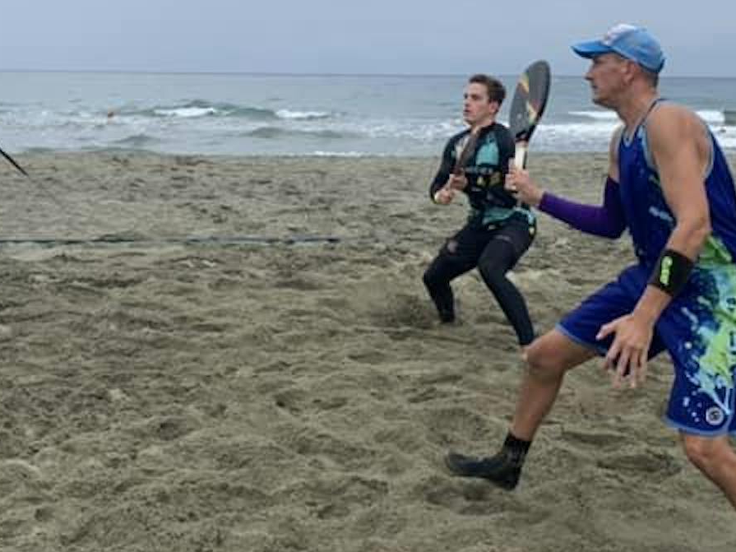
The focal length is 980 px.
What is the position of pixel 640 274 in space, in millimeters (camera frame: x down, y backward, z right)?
(-8, -2997, 804)

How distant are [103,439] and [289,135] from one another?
20321mm

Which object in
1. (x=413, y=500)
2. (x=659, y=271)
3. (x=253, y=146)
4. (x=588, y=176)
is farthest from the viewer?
(x=253, y=146)

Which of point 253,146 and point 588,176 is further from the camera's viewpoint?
point 253,146

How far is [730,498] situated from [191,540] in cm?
153

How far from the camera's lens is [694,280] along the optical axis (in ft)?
9.10

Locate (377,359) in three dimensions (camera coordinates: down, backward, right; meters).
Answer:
(0.39, -4.62, 0.04)

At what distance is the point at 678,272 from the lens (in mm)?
2548

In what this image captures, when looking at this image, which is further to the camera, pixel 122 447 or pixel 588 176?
pixel 588 176

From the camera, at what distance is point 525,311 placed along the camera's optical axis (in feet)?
15.9

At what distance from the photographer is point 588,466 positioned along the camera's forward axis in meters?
3.57

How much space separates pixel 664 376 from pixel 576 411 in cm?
71

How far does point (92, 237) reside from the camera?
7.20 meters

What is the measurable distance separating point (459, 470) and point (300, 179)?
826 cm

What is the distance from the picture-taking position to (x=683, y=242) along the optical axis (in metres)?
2.53

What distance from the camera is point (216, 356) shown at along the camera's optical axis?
14.9ft

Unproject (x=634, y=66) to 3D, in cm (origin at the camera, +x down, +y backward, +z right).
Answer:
(-57, -271, 72)

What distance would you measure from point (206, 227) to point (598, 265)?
3.03m

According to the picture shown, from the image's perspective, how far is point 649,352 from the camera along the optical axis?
283 centimetres

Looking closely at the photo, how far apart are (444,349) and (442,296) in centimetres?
48

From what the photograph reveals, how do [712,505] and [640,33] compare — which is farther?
[712,505]

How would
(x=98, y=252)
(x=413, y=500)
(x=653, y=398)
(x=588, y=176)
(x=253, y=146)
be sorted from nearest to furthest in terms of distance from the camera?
1. (x=413, y=500)
2. (x=653, y=398)
3. (x=98, y=252)
4. (x=588, y=176)
5. (x=253, y=146)

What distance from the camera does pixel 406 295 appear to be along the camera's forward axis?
579 centimetres
